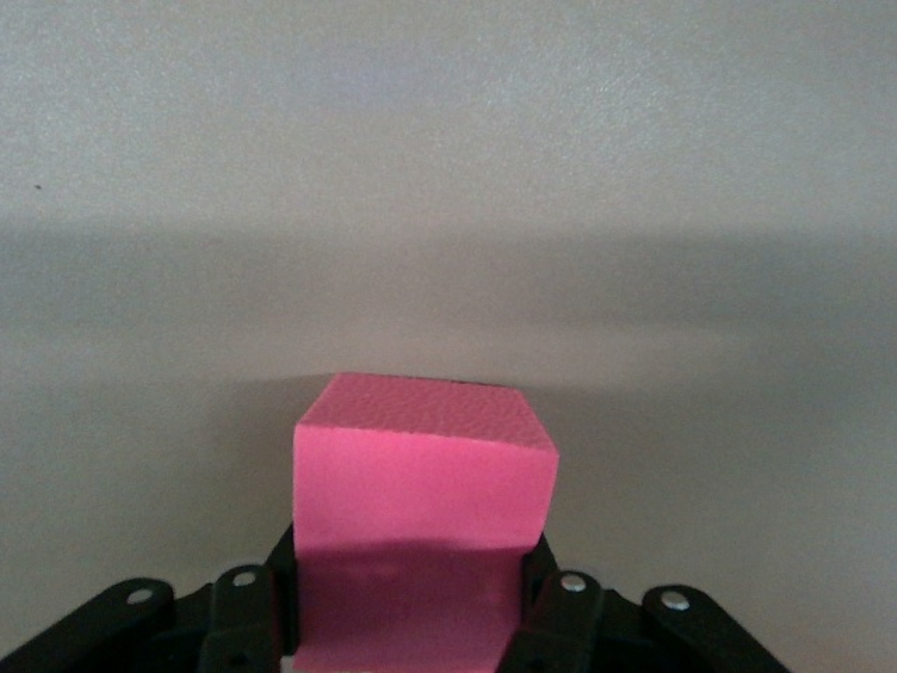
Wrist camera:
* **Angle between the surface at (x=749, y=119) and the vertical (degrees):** 90 deg
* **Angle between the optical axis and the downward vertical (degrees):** 17 deg
